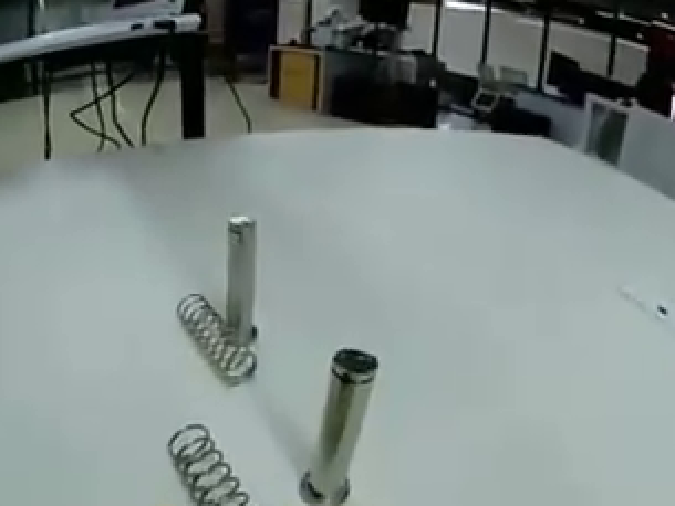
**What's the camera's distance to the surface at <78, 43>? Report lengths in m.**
0.362 m

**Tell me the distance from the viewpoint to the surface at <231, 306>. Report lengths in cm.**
20.1 cm

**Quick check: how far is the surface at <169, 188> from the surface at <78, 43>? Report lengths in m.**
0.175 m

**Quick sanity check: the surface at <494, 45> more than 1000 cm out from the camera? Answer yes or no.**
No

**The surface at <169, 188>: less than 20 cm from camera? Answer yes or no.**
No

